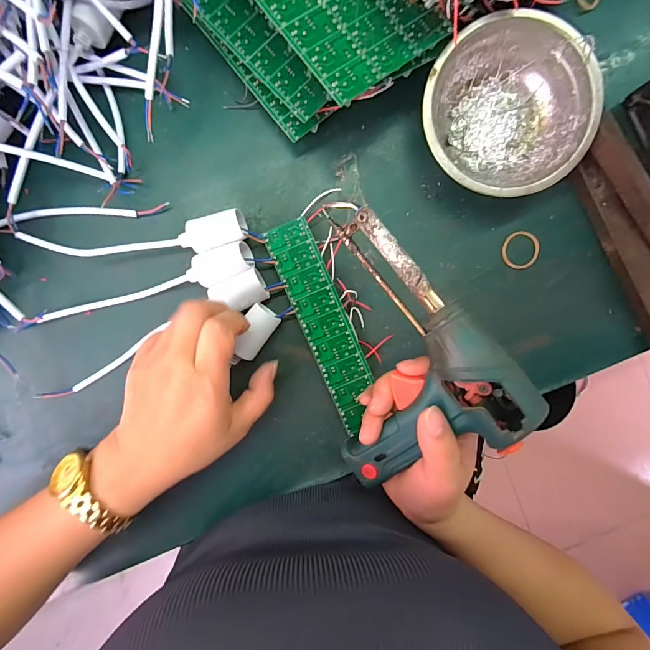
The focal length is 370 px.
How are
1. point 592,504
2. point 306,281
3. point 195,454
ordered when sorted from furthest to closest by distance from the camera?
point 592,504 > point 306,281 > point 195,454

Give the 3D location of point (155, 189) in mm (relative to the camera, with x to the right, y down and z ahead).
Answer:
(-143, -115, 309)

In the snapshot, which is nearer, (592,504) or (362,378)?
(362,378)

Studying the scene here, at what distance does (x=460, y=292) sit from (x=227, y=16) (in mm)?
283

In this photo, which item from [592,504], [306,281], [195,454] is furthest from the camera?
[592,504]

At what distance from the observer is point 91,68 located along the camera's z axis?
292 millimetres

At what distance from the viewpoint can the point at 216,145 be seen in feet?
1.03

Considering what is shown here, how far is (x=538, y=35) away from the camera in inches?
10.88

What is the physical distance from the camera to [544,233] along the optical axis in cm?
31.8

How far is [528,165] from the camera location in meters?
0.30

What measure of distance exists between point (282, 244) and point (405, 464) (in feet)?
0.64

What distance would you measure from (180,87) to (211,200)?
9.5cm

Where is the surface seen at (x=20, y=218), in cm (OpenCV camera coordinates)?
(-24.9, -8.7, 29.9)

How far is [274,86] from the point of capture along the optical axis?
0.27 m

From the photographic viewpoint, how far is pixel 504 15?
10.54 inches

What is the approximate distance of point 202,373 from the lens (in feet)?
0.75

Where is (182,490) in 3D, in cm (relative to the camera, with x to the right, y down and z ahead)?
(-12.6, 14.6, 32.2)

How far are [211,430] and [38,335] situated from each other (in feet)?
0.65

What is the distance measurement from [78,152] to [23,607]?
0.33 m

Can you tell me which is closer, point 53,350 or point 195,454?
point 195,454

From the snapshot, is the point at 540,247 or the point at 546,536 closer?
the point at 540,247

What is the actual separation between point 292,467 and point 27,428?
0.23 meters

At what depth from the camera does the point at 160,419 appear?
0.765ft
